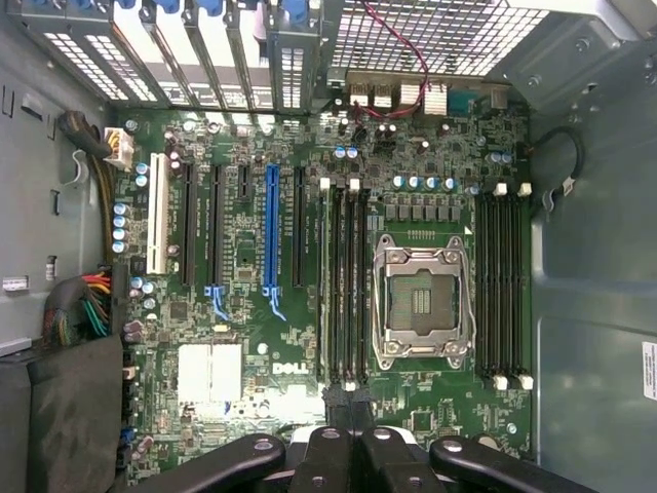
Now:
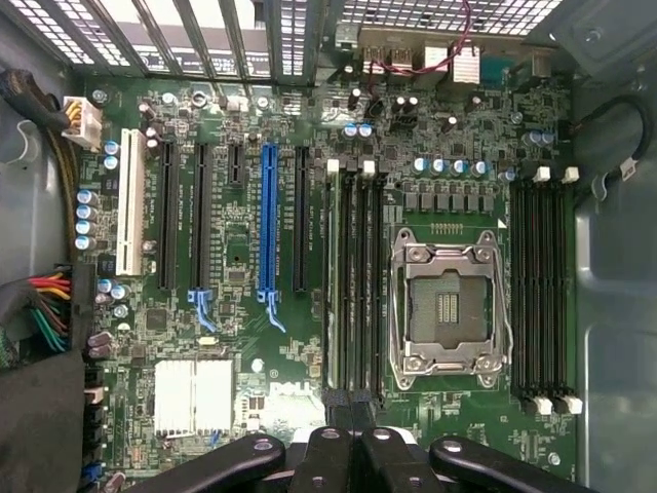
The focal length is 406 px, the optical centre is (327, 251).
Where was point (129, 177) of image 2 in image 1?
[157, 193]
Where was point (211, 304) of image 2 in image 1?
[224, 298]
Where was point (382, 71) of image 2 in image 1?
[366, 103]
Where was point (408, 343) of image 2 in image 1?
[387, 330]
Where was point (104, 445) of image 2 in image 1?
[135, 414]
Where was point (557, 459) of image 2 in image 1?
[514, 428]
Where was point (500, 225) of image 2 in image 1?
[466, 231]
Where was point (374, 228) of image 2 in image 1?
[359, 234]
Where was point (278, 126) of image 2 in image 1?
[280, 149]
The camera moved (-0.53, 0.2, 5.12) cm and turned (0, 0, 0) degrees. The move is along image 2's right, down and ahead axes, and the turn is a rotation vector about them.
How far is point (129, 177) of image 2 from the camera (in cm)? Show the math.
Match in image 1: (157, 193)
Lens distortion: small
Corrected for the turn = (157, 193) rotated by (0, 0, 0) degrees = (157, 193)
Disparity in x = 157 - 129 = 28 px
Pixels from centre = 157 - 327 = -170 px
Depth = (focal length * move right - pixels from centre * move ahead) / disparity = (406 * (-0.53) - (-170) * 5.12) / 28 = (-215.18 - (-870.4)) / 28 = 655.22 / 28 = 23.4 cm
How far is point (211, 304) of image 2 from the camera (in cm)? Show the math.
Match in image 1: (224, 298)
Lens distortion: small
Corrected for the turn = (224, 298) rotated by (0, 0, 0) degrees = (224, 298)
Disparity in x = 224 - 211 = 13 px
Pixels from centre = 224 - 327 = -103 px
Depth = (focal length * move right - pixels from centre * move ahead) / disparity = (406 * (-0.53) - (-103) * 5.12) / 13 = (-215.18 - (-527.36)) / 13 = 312.18 / 13 = 24.0 cm
